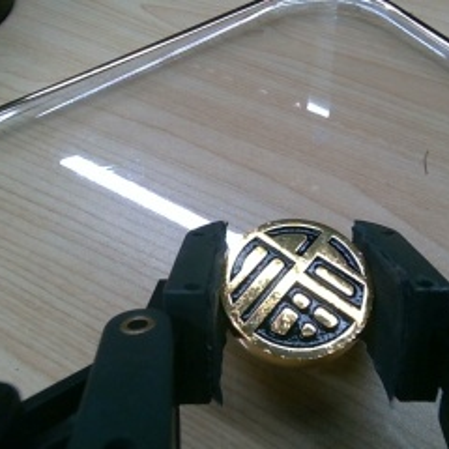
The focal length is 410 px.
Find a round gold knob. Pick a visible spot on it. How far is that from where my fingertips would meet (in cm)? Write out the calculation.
Where the fingertips would meet: pixel (285, 255), depth ≈ 11.2 cm
Round gold knob: pixel (296, 285), depth ≈ 7.6 cm
Forward = object depth - fingertip depth = 7.6 - 11.2 = -3.6 cm
Right of the fingertips ≈ -0.1 cm
Down from the fingertips ≈ 0.3 cm
Total distance = sqrt(forward^2 + right^2 + down^2) = sqrt((-3.6)^2 + (-0.1)^2 + 0.3^2) = 3.6 cm
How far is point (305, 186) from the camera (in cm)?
13.9
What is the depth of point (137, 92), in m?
0.167
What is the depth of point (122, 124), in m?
0.157
